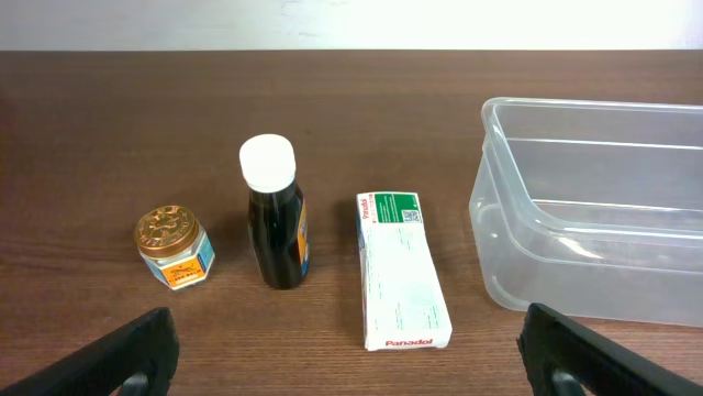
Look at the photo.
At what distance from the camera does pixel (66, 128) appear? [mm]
Close to 411 mm.
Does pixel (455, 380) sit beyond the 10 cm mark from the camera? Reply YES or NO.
YES.
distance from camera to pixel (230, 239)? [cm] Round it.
30 cm, roughly.
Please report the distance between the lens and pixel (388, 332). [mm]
214 mm from the camera.
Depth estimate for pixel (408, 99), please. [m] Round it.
Looks like 0.47 m.
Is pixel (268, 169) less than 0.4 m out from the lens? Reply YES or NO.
YES.
